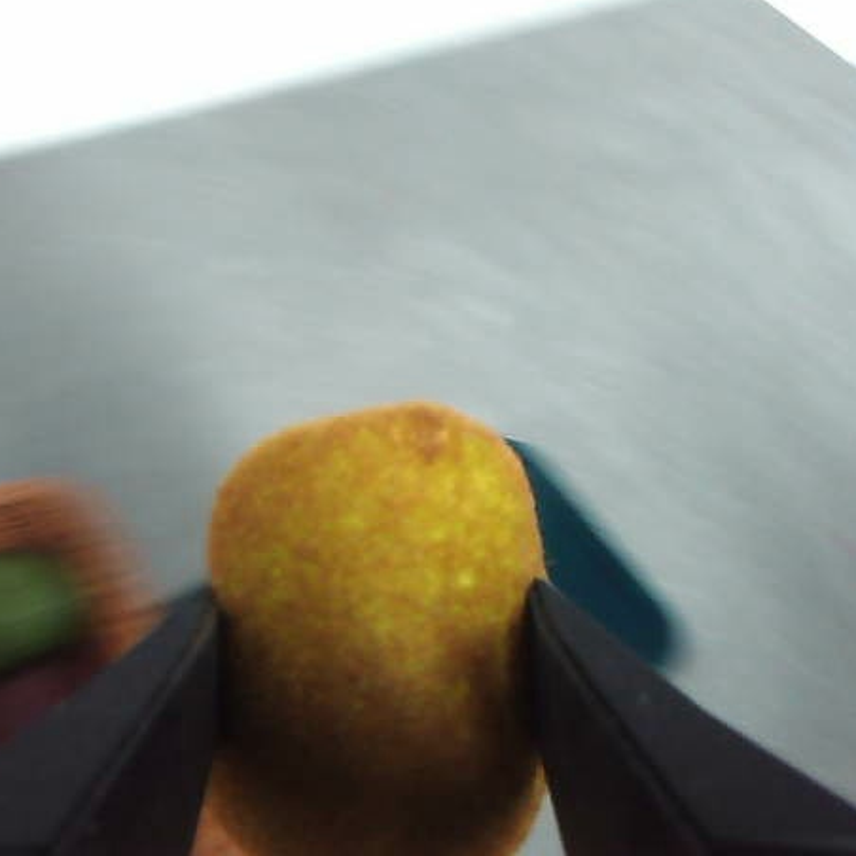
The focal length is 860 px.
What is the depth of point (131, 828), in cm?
8.5
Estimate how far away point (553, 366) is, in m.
0.592
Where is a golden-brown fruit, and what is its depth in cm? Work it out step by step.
Position in the image: (374, 542)
Opposite edges: (226, 628), (519, 628)
Apparent span = 519 - 226 = 293 px
Physical span ≈ 3.8 cm
Depth = focal length * physical span / apparent span = 860 * 3.8 / 293 = 11.2 cm
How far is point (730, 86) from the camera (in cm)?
82.7
